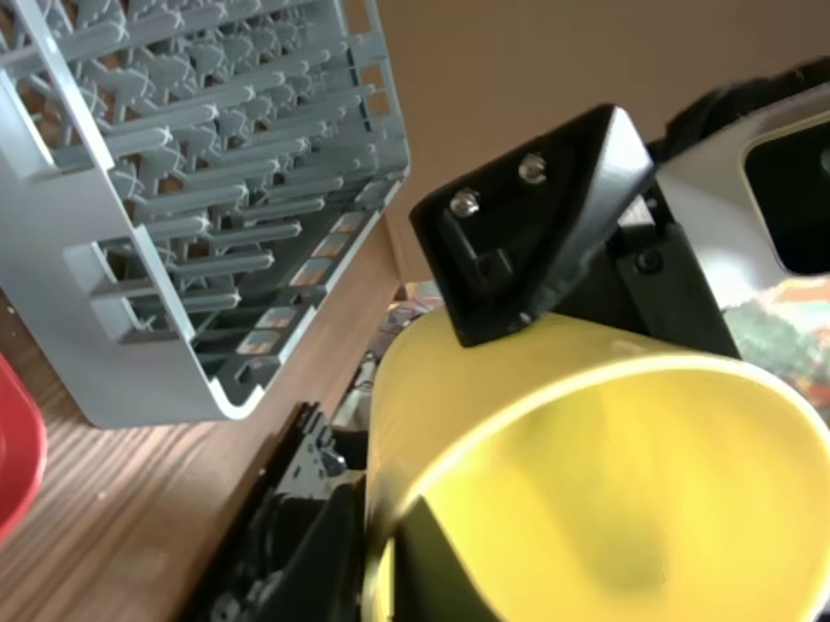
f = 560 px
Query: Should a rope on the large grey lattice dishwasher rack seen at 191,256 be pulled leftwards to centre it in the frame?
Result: No.
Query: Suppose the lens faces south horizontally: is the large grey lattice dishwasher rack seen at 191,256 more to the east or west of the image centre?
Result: East.
